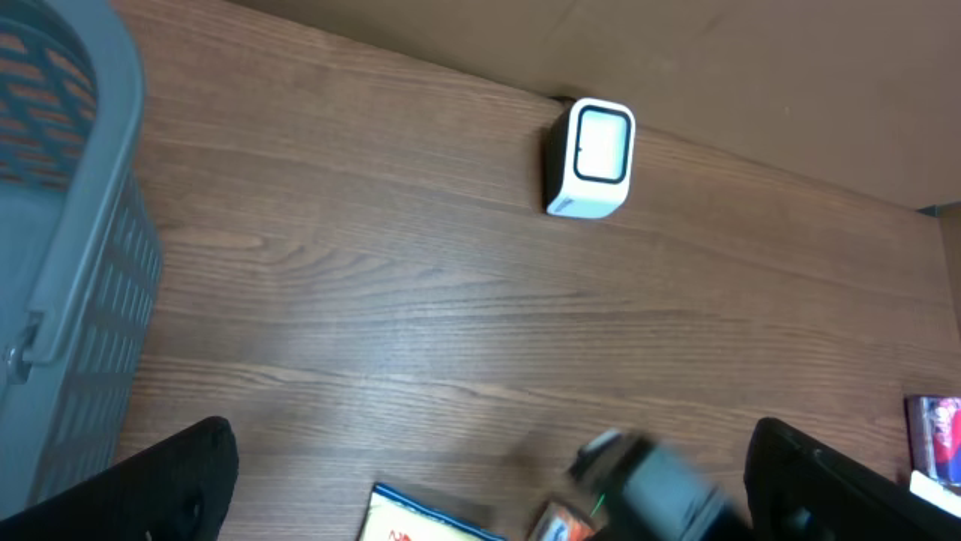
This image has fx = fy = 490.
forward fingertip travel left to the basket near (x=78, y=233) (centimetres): 11.6
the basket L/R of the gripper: left
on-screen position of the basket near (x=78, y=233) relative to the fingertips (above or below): above
